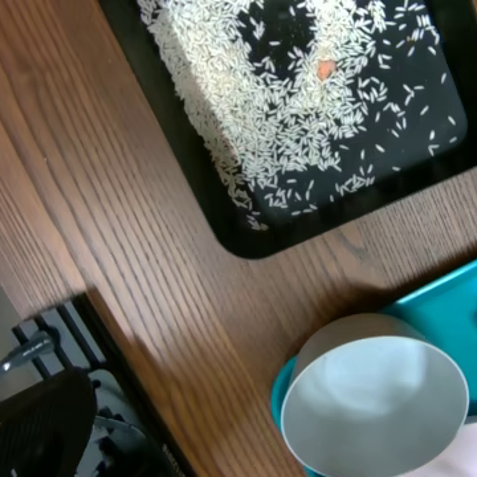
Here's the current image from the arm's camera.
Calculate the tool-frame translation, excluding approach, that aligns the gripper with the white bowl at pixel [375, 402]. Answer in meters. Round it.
You'd move 0.06 meters to the right and 0.18 meters down.
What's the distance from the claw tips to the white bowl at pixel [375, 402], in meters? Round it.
It's 0.25 meters.
